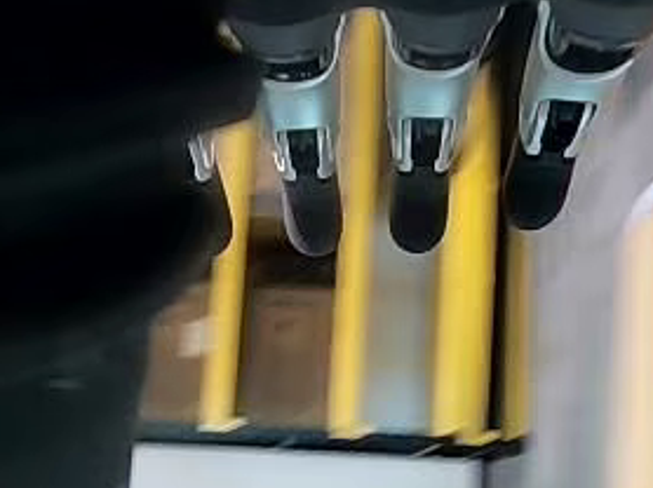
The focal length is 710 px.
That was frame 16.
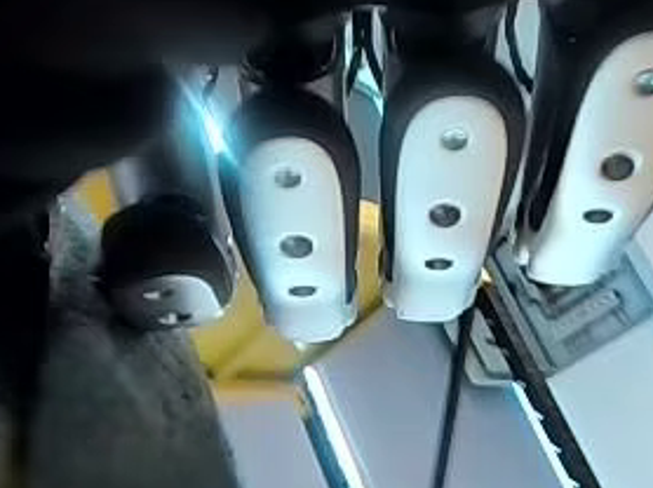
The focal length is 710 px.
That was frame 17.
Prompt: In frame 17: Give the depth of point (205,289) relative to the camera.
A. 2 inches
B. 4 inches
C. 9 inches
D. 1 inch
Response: B.

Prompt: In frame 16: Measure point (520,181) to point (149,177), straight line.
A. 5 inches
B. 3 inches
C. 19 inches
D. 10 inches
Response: A.

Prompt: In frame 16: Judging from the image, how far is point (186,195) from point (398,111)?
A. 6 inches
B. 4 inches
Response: B.

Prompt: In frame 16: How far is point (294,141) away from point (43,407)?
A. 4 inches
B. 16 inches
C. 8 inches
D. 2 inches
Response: A.

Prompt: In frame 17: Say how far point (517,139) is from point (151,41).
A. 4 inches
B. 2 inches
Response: B.

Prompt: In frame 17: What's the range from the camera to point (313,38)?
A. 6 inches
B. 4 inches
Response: B.

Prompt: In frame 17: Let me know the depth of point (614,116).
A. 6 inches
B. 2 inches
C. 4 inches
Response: C.

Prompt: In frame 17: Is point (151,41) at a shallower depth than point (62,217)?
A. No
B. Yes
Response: B.

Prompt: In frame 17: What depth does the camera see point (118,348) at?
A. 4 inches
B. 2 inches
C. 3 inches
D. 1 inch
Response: A.

